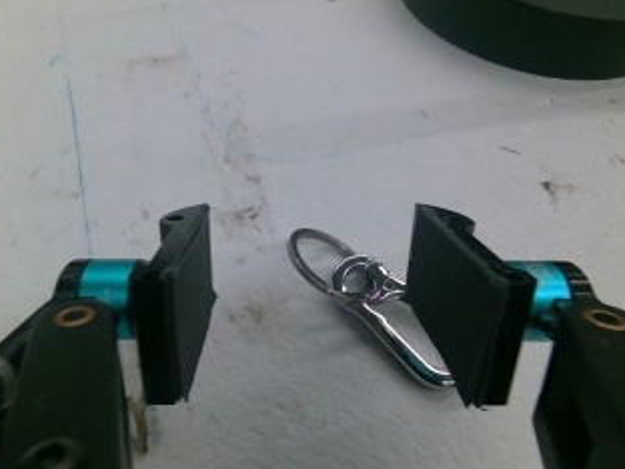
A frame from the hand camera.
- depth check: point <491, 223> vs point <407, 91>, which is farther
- point <407, 91>
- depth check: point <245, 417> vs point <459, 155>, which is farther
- point <459, 155>
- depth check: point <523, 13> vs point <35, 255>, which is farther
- point <523, 13>
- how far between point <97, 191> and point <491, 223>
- 142 millimetres
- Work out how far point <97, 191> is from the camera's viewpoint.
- 149 millimetres
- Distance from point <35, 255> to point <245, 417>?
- 85 millimetres
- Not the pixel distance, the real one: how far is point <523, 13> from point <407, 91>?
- 61 millimetres
